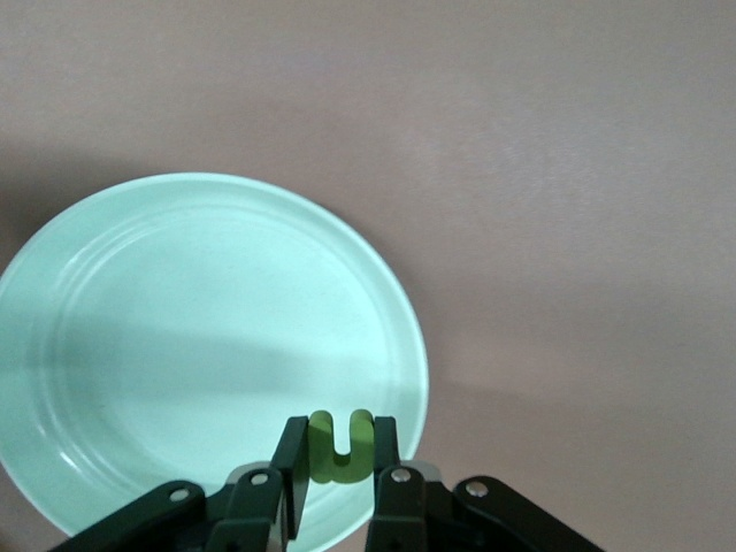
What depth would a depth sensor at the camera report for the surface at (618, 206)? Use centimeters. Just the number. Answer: 22.9
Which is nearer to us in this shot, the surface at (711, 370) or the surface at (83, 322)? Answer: surface at (83, 322)
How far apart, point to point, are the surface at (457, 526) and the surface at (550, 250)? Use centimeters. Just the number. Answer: 16.3
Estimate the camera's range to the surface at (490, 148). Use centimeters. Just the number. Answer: 21.8
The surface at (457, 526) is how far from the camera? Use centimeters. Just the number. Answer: 10.5
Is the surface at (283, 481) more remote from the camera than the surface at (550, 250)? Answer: No
